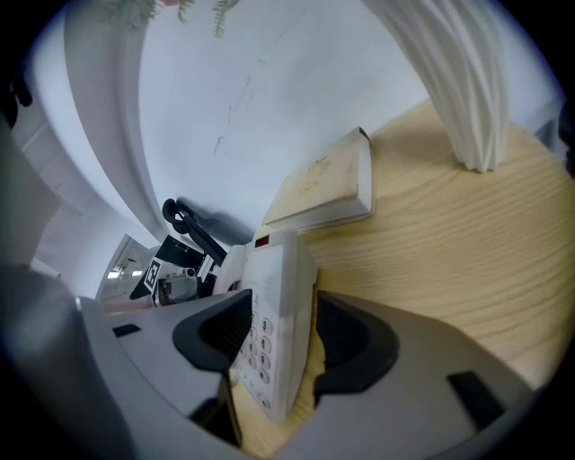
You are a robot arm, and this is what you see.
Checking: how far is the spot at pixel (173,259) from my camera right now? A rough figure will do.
Roughly 128 cm.
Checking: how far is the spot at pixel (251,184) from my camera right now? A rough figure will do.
Roughly 43 cm.
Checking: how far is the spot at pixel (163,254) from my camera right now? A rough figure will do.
Roughly 122 cm.
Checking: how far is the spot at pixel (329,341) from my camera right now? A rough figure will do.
Roughly 7 cm.
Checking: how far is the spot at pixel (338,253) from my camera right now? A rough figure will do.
Roughly 16 cm.
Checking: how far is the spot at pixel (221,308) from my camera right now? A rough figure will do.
Roughly 6 cm.
